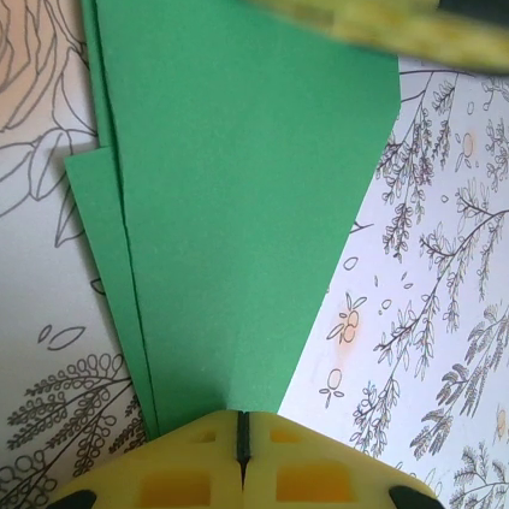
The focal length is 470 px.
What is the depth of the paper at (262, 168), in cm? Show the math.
Actual size ~ 8.0 cm
Edges: (240, 0), (290, 377)
Size in pixels = sqrt((290 - 240)**2 + (377 - 0)**2) = 380 px
Distance from the camera = focal length * actual size / size in pixels = 470 * 8.0 / 380 = 9.9 cm
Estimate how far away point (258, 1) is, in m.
0.091
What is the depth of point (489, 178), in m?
0.190
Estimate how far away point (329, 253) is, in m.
0.117
